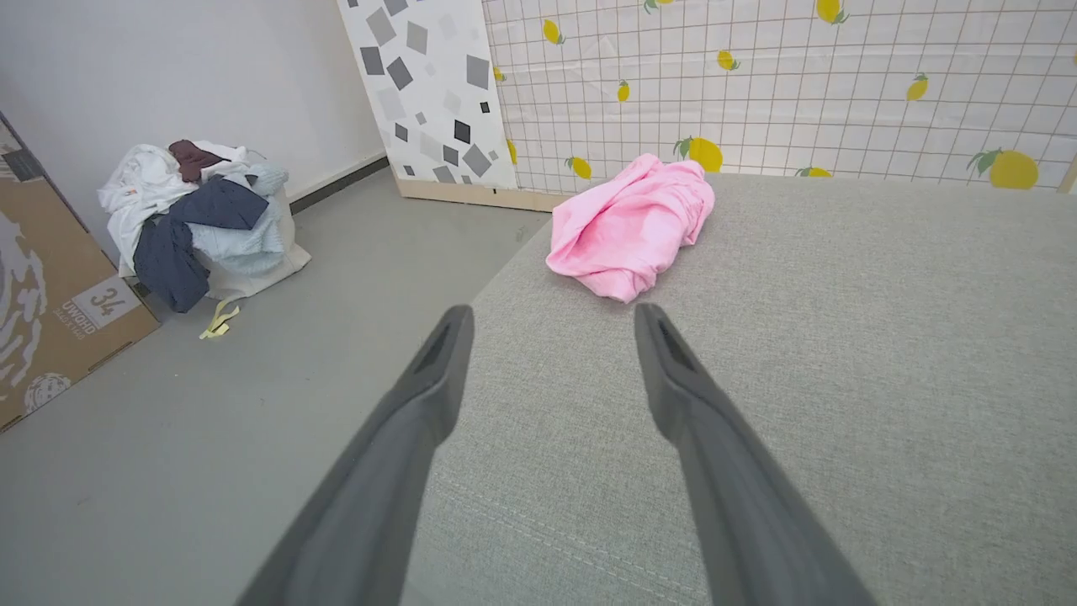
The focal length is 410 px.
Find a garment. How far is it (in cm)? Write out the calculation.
Position in the image: (626, 224)
Opposite edges: (559, 274), (707, 185)
Apparent size = sqrt((707 - 559)**2 + (274 - 185)**2) = 173 px
True size ~ 16.9 cm
Distance from the camera = focal length * true size / apparent size = 410 * 16.9 / 173 = 40.1 cm
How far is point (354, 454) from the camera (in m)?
0.066
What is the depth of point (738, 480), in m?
0.061
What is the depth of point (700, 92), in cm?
92.9
